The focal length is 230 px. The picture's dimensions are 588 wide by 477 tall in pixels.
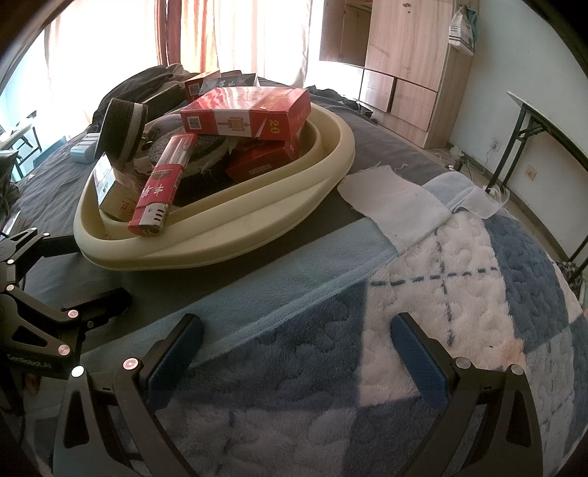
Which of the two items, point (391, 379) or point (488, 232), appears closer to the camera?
point (391, 379)

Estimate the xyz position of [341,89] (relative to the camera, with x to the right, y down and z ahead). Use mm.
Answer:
(446, -1679, 1866)

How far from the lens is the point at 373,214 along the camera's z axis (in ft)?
0.590

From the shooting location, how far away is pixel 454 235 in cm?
16.6

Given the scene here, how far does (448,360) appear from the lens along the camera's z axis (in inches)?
2.75

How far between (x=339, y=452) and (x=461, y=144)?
89.95 inches

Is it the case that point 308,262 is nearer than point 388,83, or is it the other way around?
point 308,262

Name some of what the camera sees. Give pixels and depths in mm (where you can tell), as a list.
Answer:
- white cloth [393, 206]: 184 mm
- blue-and-white blanket [459, 294]: 133 mm
- long red lighter [160, 195]

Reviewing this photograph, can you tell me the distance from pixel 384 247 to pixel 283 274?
0.246 feet

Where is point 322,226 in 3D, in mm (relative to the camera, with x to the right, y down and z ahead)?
(19, -23, 177)

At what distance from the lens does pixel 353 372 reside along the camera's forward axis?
10.6 centimetres

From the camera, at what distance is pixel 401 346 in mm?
105

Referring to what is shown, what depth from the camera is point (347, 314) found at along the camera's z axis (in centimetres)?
13.0

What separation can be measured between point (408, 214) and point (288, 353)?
144 mm

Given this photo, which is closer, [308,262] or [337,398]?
[337,398]

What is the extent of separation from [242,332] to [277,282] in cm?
3.8

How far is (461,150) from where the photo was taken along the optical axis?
1.481 metres

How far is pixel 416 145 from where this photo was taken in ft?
5.015
